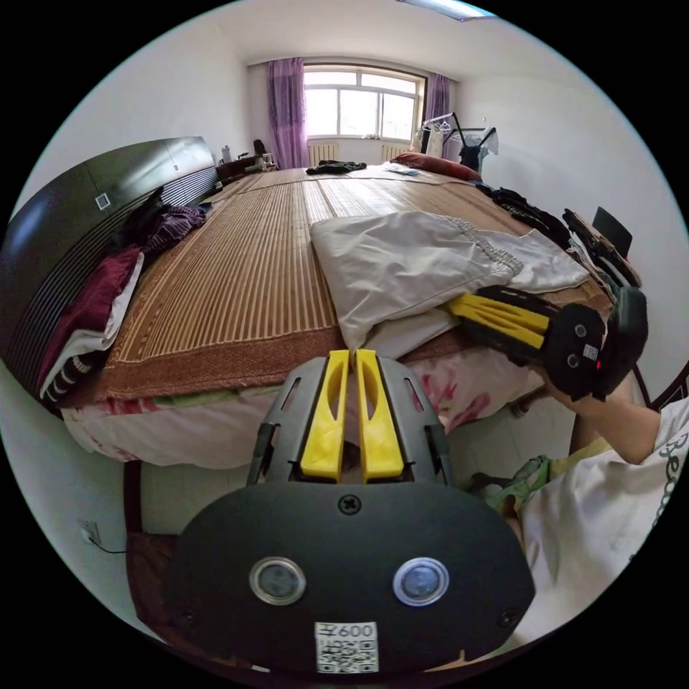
Estimate how far from the lens the surface at (490, 481) is.
1: 105.7 cm 2: 74.1 cm
=> 2
Estimate how far from the lens the surface at (239, 453) is.
1: 34.4 cm 2: 22.4 cm
=> 1
Estimate how far from the lens the surface at (192, 387) is.
1: 13.8 cm 2: 6.9 cm 3: 27.7 cm
=> 3
Estimate how far from the lens the surface at (222, 227) is.
1: 140.2 cm 2: 70.0 cm
=> 2
Estimate how far from the lens the surface at (324, 228) is.
1: 175.4 cm 2: 114.2 cm 3: 48.4 cm 4: 74.4 cm
=> 3
Estimate how far from the lens the surface at (248, 324) is.
1: 36.4 cm 2: 60.5 cm 3: 100.3 cm
=> 1
Not the pixel distance, the real one: how far is the surface at (304, 306) from the surface at (324, 228)?
1: 12.9 cm 2: 26.0 cm
=> 2
